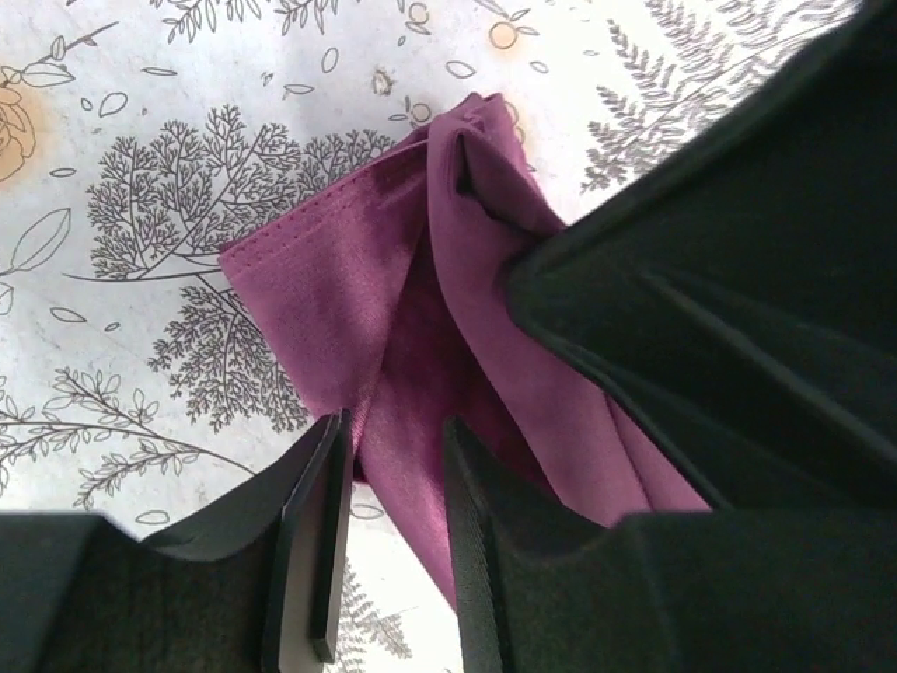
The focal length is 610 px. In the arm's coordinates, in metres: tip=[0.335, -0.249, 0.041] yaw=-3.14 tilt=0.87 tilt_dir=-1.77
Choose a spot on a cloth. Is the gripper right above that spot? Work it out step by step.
Cloth: at (367, 276)
Spot straight below the gripper: (383, 411)
Offset right in the image ≈ -0.005 m
Offset up in the image ≈ 0.035 m
Image right, in the arm's axes = (cos(yaw), sin(yaw)) = (cos(-3.14), sin(-3.14)) = (-1.000, -0.002)
Image up, in the arm's axes = (-sin(yaw), cos(yaw)) = (0.002, -1.000)
Move = offset right × image right + offset up × image up = -0.005 × (-1.000, -0.002) + 0.035 × (0.002, -1.000) = (0.005, -0.035) m
Goal = tip + move = (0.335, -0.249) + (0.005, -0.035) = (0.340, -0.284) m
Distance to move = √(0.005² + (-0.035)²) = 0.035 m
Lined up (within 0.02 m)? 0.035 ≥ 0.02, so no
